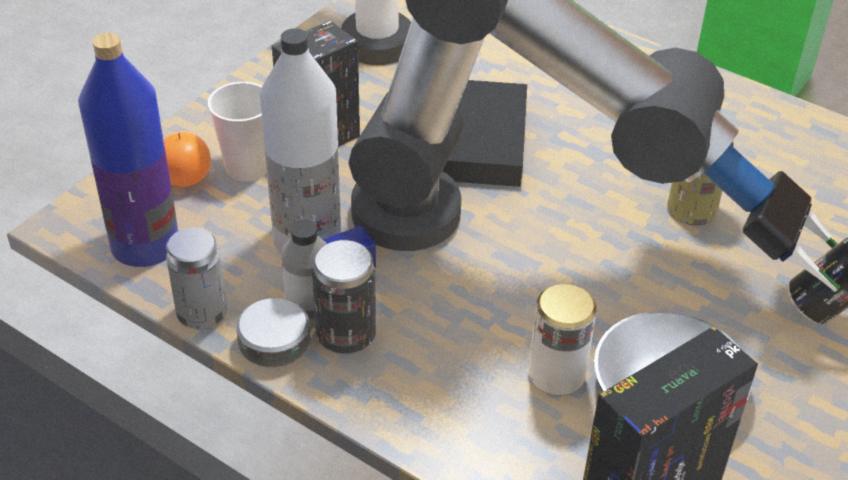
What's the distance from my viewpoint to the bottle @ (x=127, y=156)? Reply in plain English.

Somewhere near 1.43 m.

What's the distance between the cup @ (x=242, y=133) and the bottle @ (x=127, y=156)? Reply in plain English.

I'd say 0.21 m.

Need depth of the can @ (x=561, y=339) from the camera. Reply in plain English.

Somewhere near 1.35 m.

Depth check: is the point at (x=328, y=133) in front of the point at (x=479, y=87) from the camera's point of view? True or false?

True

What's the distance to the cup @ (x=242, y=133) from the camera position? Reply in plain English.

I'd estimate 1.61 m.

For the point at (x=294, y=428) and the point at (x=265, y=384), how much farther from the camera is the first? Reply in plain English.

By about 0.75 m.

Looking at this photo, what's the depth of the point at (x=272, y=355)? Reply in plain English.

Its depth is about 1.42 m.

